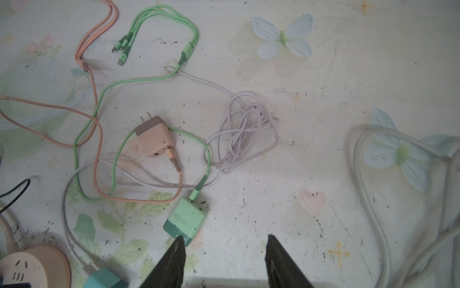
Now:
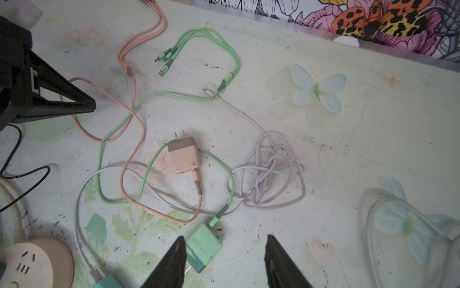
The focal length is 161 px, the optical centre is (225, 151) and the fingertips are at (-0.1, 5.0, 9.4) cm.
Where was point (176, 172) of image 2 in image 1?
[149, 155]
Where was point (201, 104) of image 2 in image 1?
[165, 83]
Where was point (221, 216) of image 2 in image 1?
[201, 188]
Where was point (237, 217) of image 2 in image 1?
[219, 186]
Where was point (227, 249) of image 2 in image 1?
[214, 220]
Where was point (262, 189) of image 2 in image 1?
[238, 151]
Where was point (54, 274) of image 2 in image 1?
[48, 275]
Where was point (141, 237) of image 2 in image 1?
[128, 226]
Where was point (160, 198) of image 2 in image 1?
[139, 184]
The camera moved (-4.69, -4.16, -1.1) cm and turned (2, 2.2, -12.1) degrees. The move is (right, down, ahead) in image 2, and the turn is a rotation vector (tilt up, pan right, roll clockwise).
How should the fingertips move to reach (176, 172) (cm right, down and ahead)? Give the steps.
Same point in image 1: (149, 155)
Lens distortion: small
With the camera's turn undone = (149, 155) rotated by (-2, -2.2, 12.1) degrees = (142, 144)
Shift in x = 142 - 176 = -34 px
Pixels from centre = 142 - 225 = -83 px
Depth = (focal length * move right - pixels from centre * move ahead) / shift = (161 * (-4.69) - (-83) * (-1.1)) / (-34) = (-755.09 - 91.3) / (-34) = -846.39 / (-34) = 24.9 cm
Right of the camera: about -7.6 cm
Down from the camera: about 3.0 cm
Offset = (right, down, depth) - fingertips = (-7.6, 3.0, 24.9) - (-0.1, 5.0, 9.4) = (-7.5, -2.0, 15.5) cm
Between the fingers? no
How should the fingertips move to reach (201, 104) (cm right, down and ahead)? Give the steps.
Same point in image 1: (165, 83)
Lens distortion: small
With the camera's turn undone = (165, 83) rotated by (-2, -2.2, 12.1) degrees = (174, 77)
Shift in x = 174 - 201 = -27 px
Pixels from centre = 174 - 225 = -51 px
Depth = (focal length * move right - pixels from centre * move ahead) / shift = (161 * (-4.69) - (-51) * (-1.1)) / (-27) = (-755.09 - 56.1) / (-27) = -811.19 / (-27) = 30.0 cm
Right of the camera: about -4.6 cm
Down from the camera: about -8.4 cm
Offset = (right, down, depth) - fingertips = (-4.6, -8.4, 30.0) - (-0.1, 5.0, 9.4) = (-4.5, -13.4, 20.6) cm
Between the fingers? no
